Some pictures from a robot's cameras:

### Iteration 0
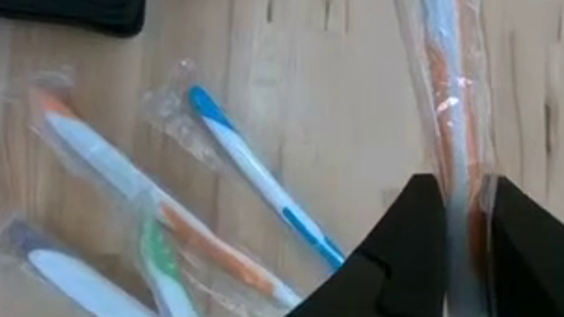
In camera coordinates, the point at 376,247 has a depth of 7.7 cm.
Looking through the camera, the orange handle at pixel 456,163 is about 9.4 cm away.

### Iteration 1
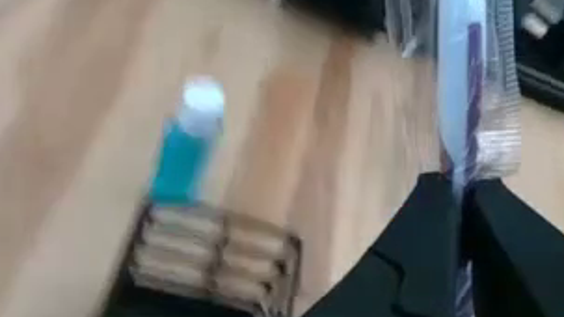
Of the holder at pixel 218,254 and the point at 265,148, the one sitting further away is the point at 265,148.
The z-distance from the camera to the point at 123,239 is 38.1 cm.

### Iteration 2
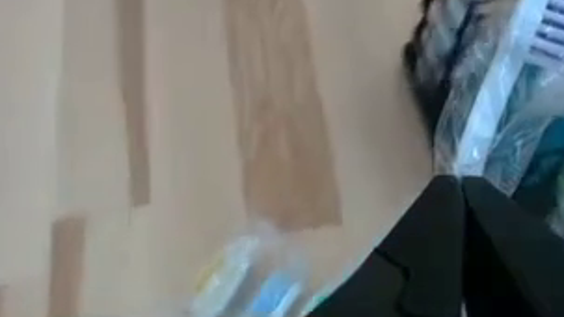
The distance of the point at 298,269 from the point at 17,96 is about 17.1 cm.
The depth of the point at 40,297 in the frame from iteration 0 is 24.3 cm.
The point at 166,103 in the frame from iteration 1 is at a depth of 44.9 cm.

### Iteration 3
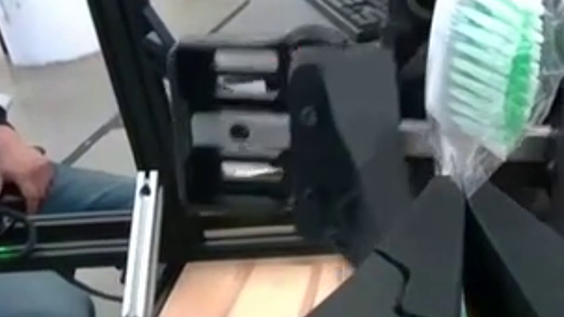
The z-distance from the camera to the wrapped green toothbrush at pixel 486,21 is 10.9 cm.
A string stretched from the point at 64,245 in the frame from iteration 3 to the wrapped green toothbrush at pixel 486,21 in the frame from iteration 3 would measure 64.7 cm.
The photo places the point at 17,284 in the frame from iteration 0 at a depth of 24.1 cm.
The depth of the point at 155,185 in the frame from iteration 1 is 38.7 cm.
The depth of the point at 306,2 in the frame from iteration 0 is 27.1 cm.
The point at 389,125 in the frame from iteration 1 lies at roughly 50.8 cm from the camera.
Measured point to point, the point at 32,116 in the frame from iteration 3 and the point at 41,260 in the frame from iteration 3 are 303.7 cm apart.
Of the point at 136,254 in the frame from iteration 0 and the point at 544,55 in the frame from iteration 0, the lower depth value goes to the point at 136,254 in the frame from iteration 0.
